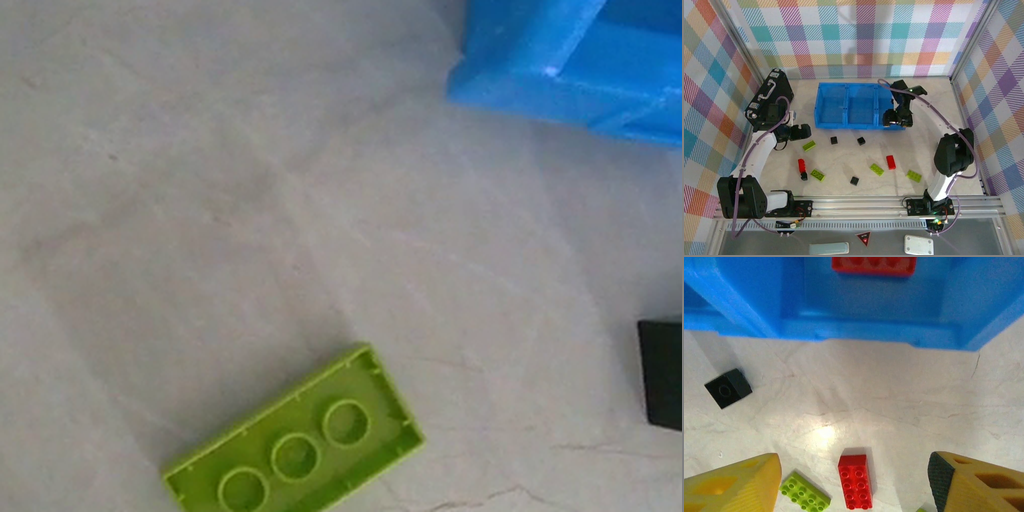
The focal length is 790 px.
[INFO] the upside-down lime-green lego seen at (294, 456) depth (from camera): 20.2 centimeters
[INFO] the point at (252, 214) depth (from camera): 21.3 centimeters
[INFO] the point at (469, 2) depth (from camera): 23.2 centimeters
[INFO] the point at (346, 466) depth (from camera): 20.6 centimeters
